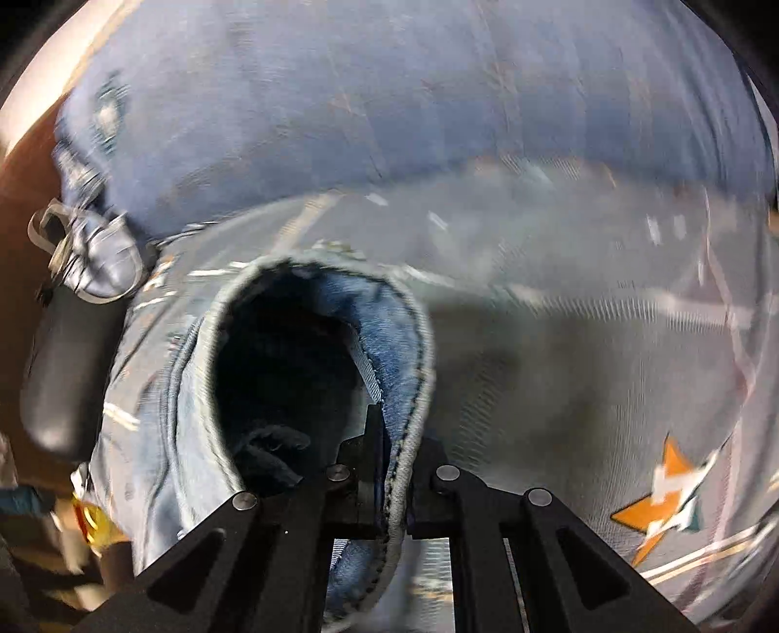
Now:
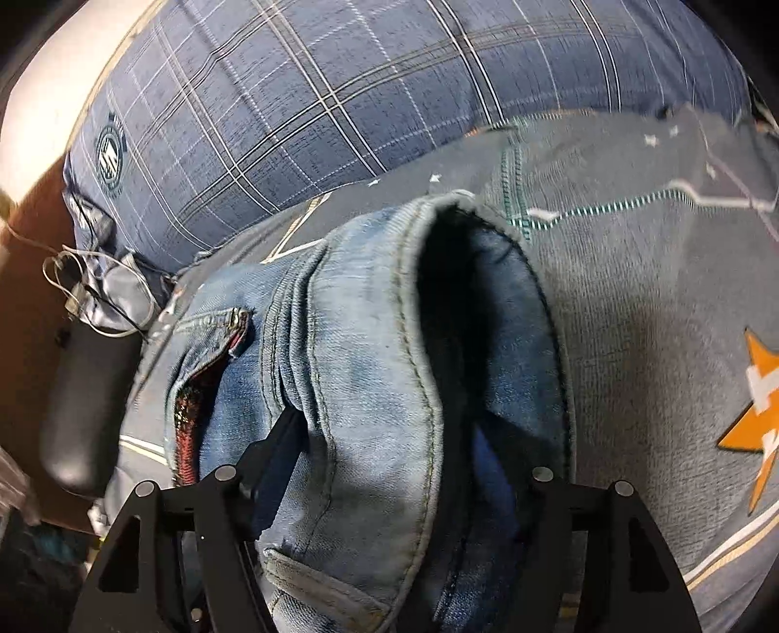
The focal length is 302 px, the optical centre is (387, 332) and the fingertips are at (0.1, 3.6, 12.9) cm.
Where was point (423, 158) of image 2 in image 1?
[427, 185]
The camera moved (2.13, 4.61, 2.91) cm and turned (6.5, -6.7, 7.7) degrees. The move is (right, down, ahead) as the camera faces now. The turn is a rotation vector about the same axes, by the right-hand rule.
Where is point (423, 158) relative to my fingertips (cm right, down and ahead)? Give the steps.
Match in image 1: (427, 185)
Lens distortion: too large to triangulate
Depth ≈ 25.0 cm
Right of the camera ≈ 3.4 cm
Down from the camera ≈ -16.5 cm
From the fingertips = (right, down, depth) - fingertips = (3.4, -16.5, 25.0) - (0.1, 3.6, 12.9) = (3.3, -20.1, 12.1) cm
Between the fingers? no
